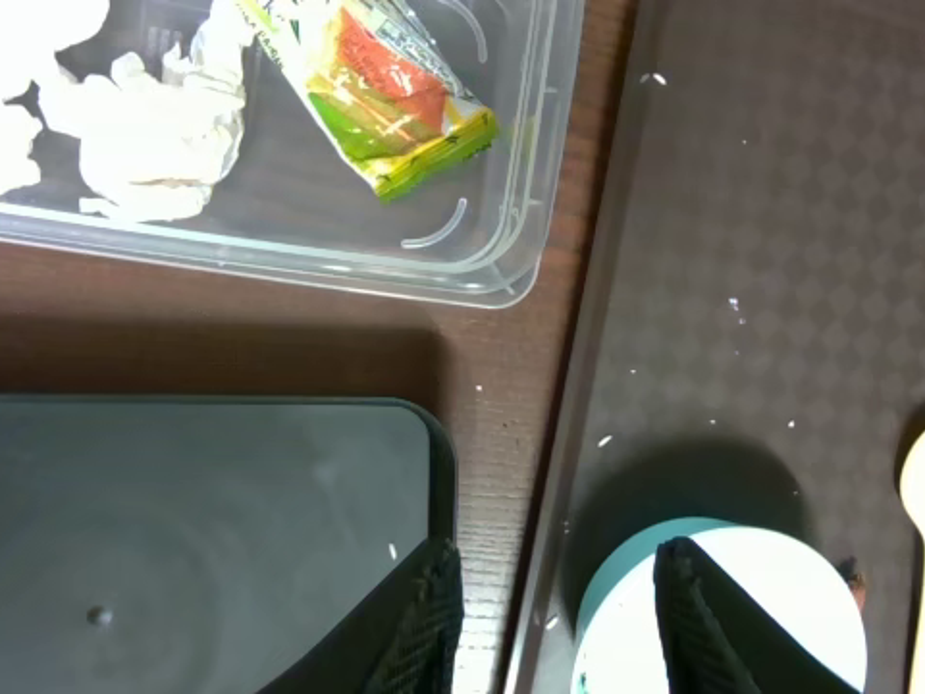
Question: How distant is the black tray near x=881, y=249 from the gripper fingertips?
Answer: 0.262 metres

